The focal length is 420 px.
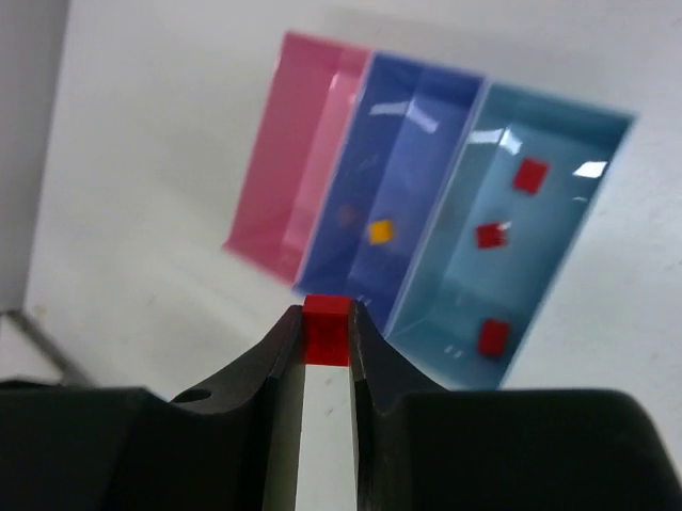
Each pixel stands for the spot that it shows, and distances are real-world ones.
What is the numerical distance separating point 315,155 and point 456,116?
12.3cm

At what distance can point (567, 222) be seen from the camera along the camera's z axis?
26.9 cm

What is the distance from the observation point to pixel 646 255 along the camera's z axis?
0.252 metres

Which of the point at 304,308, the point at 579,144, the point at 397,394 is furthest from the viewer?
the point at 579,144

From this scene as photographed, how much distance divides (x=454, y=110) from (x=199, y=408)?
11.34 inches

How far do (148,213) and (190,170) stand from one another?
0.085 meters

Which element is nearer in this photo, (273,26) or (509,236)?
(509,236)

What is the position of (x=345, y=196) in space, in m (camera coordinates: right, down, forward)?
(0.003, -0.041, 0.299)

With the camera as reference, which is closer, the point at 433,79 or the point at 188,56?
the point at 433,79

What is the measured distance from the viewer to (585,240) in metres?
0.268

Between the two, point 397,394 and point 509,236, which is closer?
point 397,394

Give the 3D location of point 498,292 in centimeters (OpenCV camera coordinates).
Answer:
(11.1, 2.6, 29.4)

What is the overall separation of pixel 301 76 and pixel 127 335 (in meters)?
0.392

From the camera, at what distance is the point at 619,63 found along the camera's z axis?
254mm

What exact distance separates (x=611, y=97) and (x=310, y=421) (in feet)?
1.129

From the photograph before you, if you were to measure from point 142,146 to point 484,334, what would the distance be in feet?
1.394

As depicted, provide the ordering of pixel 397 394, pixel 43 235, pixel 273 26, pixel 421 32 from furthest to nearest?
pixel 43 235
pixel 273 26
pixel 421 32
pixel 397 394

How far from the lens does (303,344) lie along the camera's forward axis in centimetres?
12.0

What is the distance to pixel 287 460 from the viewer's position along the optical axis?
0.283 ft

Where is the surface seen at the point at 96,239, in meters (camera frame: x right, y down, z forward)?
(-0.318, -0.021, 0.546)

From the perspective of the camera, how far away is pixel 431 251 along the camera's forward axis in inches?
10.35

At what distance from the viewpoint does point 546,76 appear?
0.899 ft

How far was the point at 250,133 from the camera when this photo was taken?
1.328 ft
